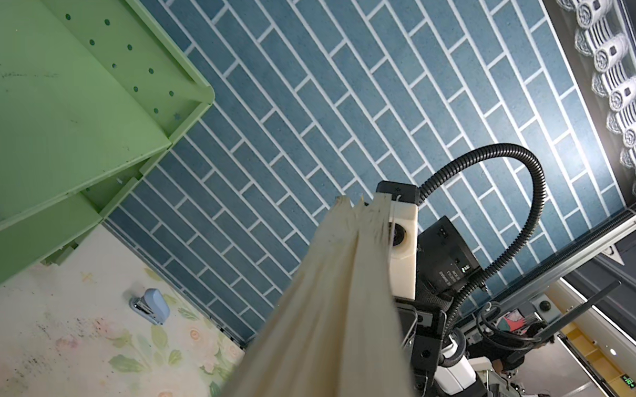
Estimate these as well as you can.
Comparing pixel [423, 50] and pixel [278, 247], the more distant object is pixel [278, 247].
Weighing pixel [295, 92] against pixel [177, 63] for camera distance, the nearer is pixel [177, 63].
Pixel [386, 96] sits 66.8 cm from the camera.
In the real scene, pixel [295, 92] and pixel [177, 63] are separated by 24.2 cm, point to point.
